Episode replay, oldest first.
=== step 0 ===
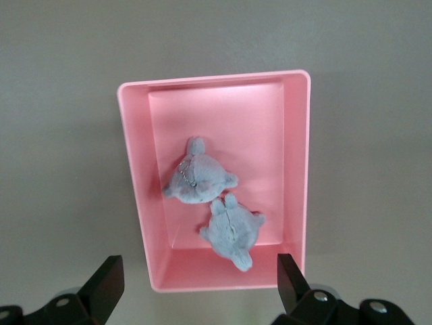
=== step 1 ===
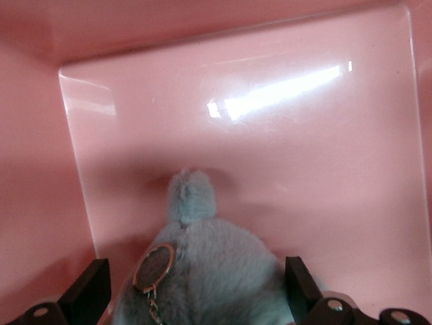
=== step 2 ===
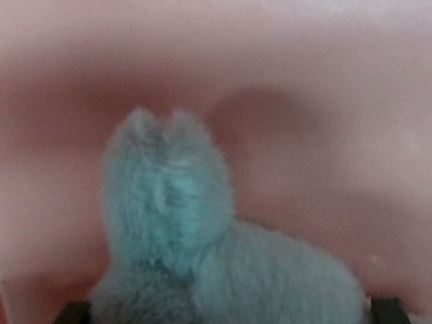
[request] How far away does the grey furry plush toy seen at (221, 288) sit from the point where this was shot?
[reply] Approximately 13.9 cm.
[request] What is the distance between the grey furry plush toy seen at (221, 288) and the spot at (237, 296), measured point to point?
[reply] That's roughly 0.4 cm.
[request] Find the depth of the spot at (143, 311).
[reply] The camera is 14.0 cm from the spot at (143, 311).
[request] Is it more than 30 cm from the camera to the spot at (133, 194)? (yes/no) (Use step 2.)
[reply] No
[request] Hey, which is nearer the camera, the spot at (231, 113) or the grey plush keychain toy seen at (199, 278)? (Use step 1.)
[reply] The grey plush keychain toy seen at (199, 278) is closer to the camera.
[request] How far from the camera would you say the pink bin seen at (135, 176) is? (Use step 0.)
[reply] Roughly 36.8 cm from the viewpoint.
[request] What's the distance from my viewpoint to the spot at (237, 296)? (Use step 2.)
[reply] 13.8 cm.
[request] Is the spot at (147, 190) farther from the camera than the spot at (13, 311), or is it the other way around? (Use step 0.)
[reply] I think the spot at (147, 190).
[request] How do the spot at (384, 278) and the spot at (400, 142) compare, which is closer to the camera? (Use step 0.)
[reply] That would be the spot at (400, 142).
